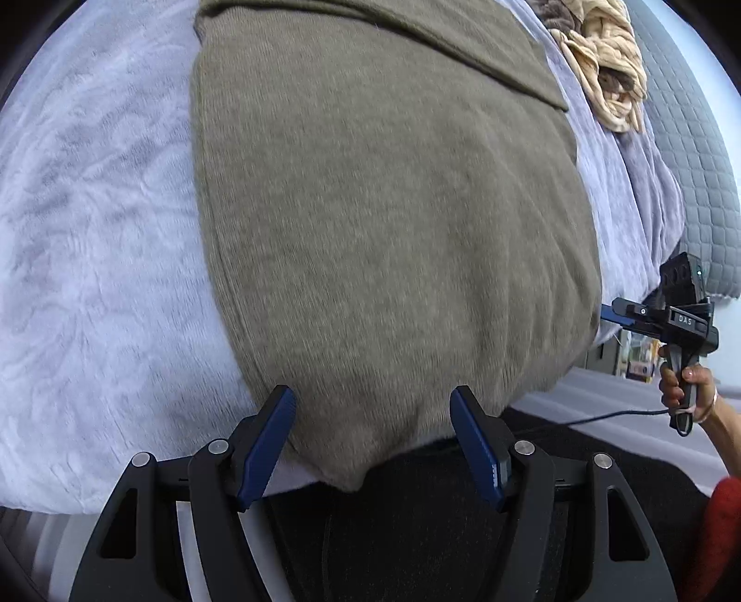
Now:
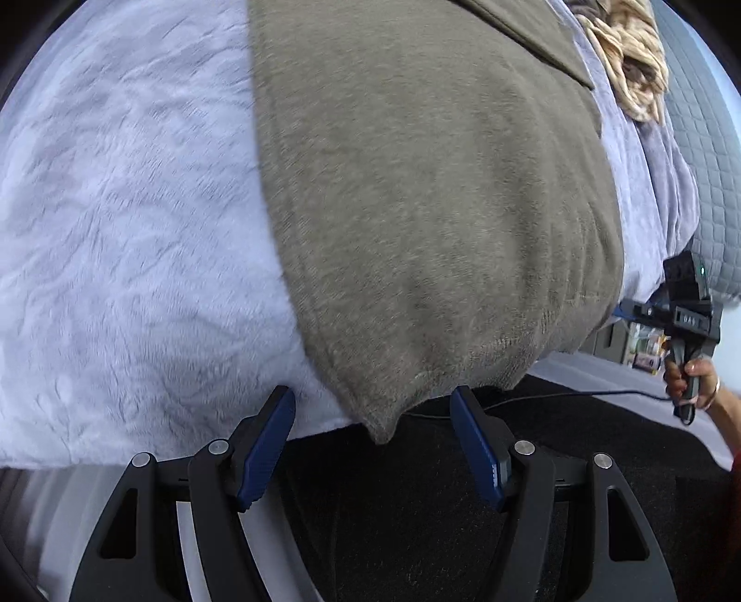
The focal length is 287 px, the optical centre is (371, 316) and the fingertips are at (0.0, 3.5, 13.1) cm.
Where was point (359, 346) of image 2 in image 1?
[313, 433]
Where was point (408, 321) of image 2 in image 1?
[356, 406]
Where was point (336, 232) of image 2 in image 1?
[283, 338]
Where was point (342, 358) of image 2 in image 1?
[301, 442]
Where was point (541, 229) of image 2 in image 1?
[497, 297]
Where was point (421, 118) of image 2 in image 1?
[368, 194]
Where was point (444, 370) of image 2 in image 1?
[398, 440]
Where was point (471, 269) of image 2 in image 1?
[416, 353]
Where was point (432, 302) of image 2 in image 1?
[377, 390]
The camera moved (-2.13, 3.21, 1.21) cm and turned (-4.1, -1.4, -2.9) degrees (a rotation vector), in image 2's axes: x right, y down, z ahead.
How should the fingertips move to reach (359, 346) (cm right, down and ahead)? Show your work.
Same point in image 1: (313, 433)
Lens distortion: too large to triangulate
Estimated depth: about 12.3 cm
Right of the camera = (x - centre x) * depth / focal length = (359 - 371) * 12.3 / 287 = -0.5 cm
Down from the camera = (y - centre y) * depth / focal length = (346 - 316) * 12.3 / 287 = 1.3 cm
Offset = (right, down, depth) - fingertips = (-0.5, 1.3, 12.3) - (0.0, 3.5, 13.1) = (-0.5, -2.2, -0.8) cm
Between the fingers? no
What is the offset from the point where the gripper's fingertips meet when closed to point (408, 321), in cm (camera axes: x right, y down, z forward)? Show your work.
Same point in image 1: (356, 406)
Lens distortion: small
With the camera's turn undone = (356, 406) rotated by (4.1, 1.4, 2.9) degrees = (359, 383)
Disparity in y = 383 - 321 = 62 px
Pixels from centre = 383 - 316 = 67 px
Depth = (focal length * move down - pixels from centre * move ahead) / disparity = (287 * 3.21 - 67 * 1.21) / 62 = (921.27 - 81.07) / 62 = 840.2 / 62 = 13.6 cm
Right of the camera = (x - centre x) * depth / focal length = (408 - 371) * 13.6 / 287 = 1.8 cm
Down from the camera = (y - centre y) * depth / focal length = (321 - 316) * 13.6 / 287 = 0.2 cm
Offset = (right, down, depth) - fingertips = (1.8, 0.2, 13.6) - (0.0, 3.5, 13.1) = (1.8, -3.3, 0.5) cm
Between the fingers? no
